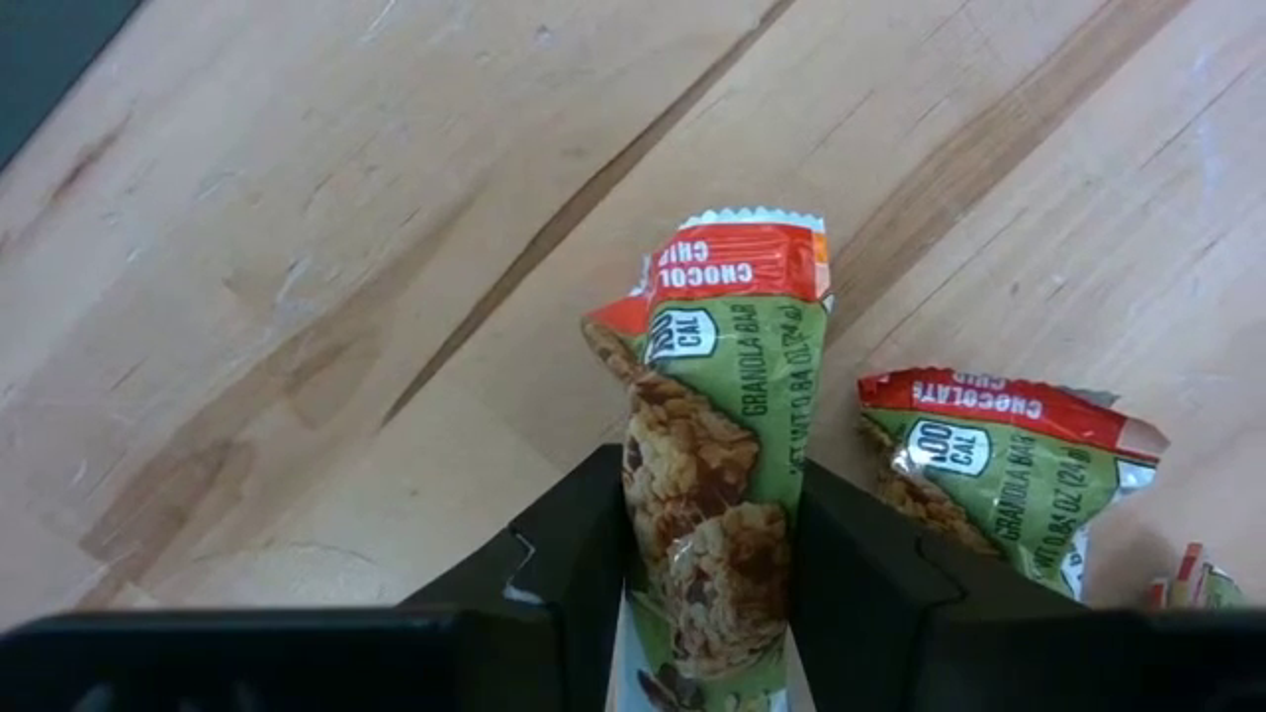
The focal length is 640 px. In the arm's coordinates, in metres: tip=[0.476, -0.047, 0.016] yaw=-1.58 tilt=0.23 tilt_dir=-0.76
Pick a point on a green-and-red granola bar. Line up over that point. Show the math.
Green-and-red granola bar: at (715, 475)
Going straight down, the gripper lands at: (697, 473)
Offset right in the picture ~ -0.004 m
Offset up in the picture ~ 0.009 m
Picture right, in the arm's axes = (cos(yaw), sin(yaw)) = (cos(-1.58), sin(-1.58)) = (-0.009, -1.000)
Picture up, in the arm's axes = (-sin(yaw), cos(yaw)) = (1.000, -0.009)
Move = offset right * picture right + offset up * picture up = -0.004 * (-0.009, -1.000) + 0.009 * (1.000, -0.009) = (0.009, 0.004) m
New position = tip + move = (0.476, -0.047) + (0.009, 0.004) = (0.485, -0.043) m
Length of the move = sqrt(0.009**2 + 0.004**2) = 0.010 m
Lined up before the move (within 0.02 m)? 0.010 < 0.02, so yes
